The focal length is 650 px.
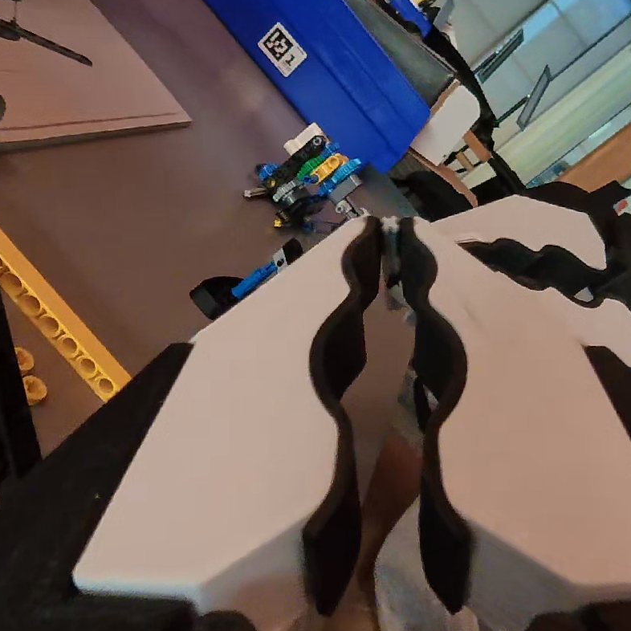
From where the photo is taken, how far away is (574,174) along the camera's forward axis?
283.4 cm

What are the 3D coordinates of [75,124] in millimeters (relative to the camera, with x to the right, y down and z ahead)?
(-99, -84, 290)

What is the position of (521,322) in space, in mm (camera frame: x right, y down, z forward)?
(33, 1, 97)

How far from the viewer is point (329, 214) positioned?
0.49m

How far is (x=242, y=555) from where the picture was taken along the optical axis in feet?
0.23

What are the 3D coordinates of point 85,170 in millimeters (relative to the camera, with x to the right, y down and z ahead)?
(-91, -61, 279)

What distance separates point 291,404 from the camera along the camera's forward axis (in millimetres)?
87

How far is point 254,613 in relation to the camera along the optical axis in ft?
0.23

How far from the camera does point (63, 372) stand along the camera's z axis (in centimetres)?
20.1

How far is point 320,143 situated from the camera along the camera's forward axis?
390 mm

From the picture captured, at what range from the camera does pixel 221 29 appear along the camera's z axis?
60.9 cm

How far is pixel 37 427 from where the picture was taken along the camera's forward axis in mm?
183
